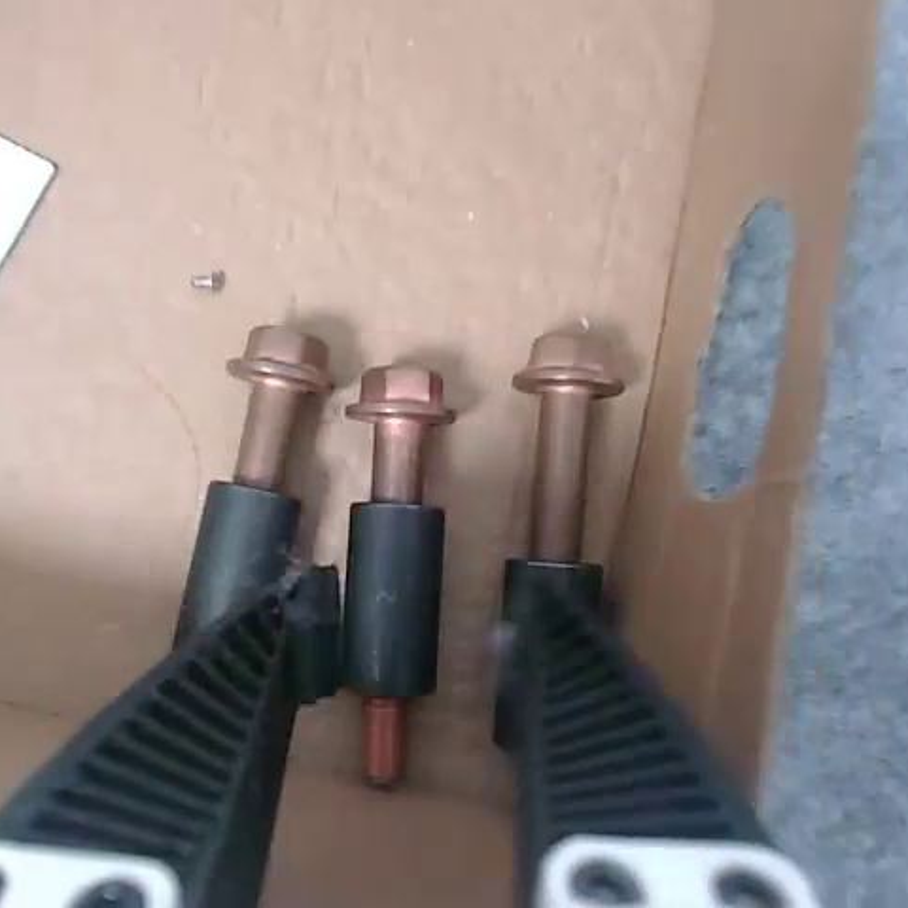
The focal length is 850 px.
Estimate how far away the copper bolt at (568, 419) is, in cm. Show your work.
True size ~ 4.2 cm
Opposite edges: (568, 333), (568, 560)
Size in the image = 560 - 333 = 227 px
Depth = focal length * true size / size in the image = 850 * 4.2 / 227 = 15.7 cm
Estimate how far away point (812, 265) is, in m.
0.120
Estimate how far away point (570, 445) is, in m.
0.161
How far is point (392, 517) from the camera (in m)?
0.153
